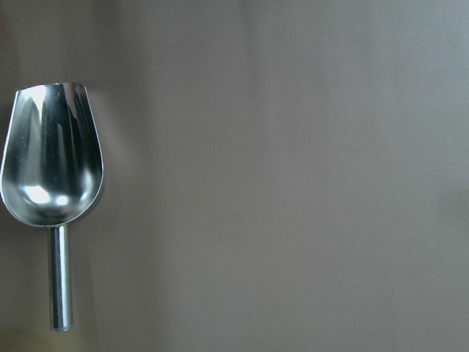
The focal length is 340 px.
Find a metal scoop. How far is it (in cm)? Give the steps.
Pixel: (50, 155)
Edges: (52, 84), (52, 326)
Apparent size = 326 − 84 = 242 px
True size ≈ 23.4 cm
Depth = focal length × true size / apparent size = 340 × 23.4 / 242 = 32.9 cm
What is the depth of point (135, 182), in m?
0.36
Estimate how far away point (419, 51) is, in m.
0.36
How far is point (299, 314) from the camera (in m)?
0.37
